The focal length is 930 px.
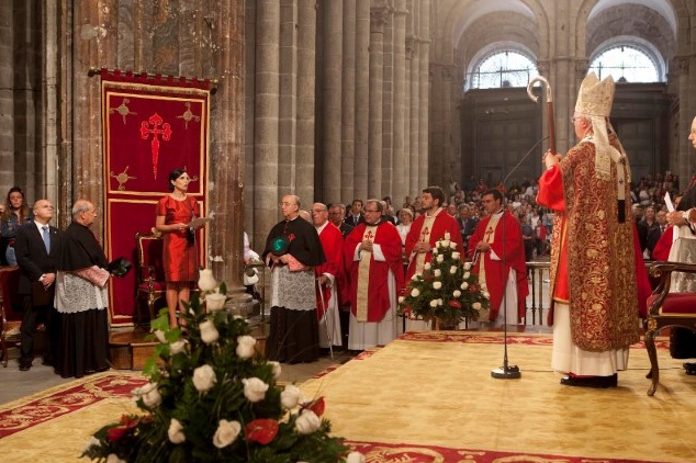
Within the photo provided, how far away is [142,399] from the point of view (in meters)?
3.56

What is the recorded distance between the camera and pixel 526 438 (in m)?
5.17

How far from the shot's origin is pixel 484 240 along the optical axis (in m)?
11.5

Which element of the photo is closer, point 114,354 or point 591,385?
point 591,385

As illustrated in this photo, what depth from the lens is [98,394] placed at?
7.30m

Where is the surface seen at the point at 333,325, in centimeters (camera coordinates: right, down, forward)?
(-18, 115, 1145)

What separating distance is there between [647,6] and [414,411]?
33387 mm

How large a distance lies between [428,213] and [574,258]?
4.74 metres

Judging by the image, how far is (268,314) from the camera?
13602mm

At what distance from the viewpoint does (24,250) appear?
379 inches

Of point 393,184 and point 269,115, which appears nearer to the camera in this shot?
point 269,115

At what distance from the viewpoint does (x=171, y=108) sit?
10164mm

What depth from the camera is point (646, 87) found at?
3722 centimetres

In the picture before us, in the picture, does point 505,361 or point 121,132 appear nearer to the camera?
point 505,361

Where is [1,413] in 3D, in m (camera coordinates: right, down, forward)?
(-2.39, 1.25, 6.45)

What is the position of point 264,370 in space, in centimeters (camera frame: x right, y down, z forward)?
(-32, 53, 354)

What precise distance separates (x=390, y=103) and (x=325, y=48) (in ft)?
14.7

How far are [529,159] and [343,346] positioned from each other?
2738 cm

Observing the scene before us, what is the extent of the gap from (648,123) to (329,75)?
73.4 ft

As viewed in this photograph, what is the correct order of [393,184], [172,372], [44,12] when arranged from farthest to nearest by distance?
[393,184], [44,12], [172,372]

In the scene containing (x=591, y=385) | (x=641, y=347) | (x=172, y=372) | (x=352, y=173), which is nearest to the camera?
(x=172, y=372)

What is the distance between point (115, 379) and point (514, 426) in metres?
3.95

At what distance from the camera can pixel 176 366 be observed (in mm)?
3531
